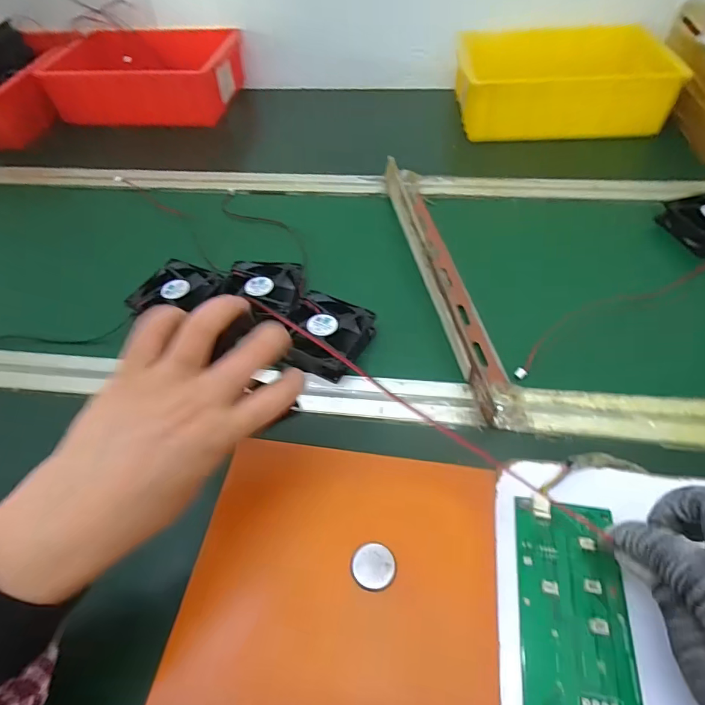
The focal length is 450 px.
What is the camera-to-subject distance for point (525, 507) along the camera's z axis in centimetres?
31.5

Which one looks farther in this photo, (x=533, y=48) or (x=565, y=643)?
(x=533, y=48)

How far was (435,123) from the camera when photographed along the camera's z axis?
0.671 metres

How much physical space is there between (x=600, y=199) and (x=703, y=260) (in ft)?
0.451

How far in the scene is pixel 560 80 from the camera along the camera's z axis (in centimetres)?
61.5

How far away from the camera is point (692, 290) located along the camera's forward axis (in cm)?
47.5

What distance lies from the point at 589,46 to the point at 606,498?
706mm

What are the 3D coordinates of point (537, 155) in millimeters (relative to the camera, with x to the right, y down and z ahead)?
(290, -309, 698)

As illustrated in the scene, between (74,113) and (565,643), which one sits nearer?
(565,643)

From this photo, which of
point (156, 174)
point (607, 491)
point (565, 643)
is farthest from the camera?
point (156, 174)

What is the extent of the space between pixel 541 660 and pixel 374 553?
11.4 cm

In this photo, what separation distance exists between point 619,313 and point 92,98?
0.821 metres

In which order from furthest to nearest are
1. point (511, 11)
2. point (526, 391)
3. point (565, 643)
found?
point (511, 11)
point (526, 391)
point (565, 643)

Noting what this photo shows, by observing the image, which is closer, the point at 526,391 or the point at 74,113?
the point at 526,391

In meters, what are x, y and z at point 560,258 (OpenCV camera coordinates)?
(0.251, -0.114, 0.537)

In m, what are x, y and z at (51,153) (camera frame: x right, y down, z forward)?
(-0.501, -0.332, 0.742)

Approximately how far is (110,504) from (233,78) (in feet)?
2.685

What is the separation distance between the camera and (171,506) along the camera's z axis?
23.1 cm

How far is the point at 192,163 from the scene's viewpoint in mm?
848

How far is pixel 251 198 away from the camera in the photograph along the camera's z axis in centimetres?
61.4

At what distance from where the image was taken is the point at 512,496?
0.324 metres

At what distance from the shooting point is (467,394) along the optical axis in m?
0.399
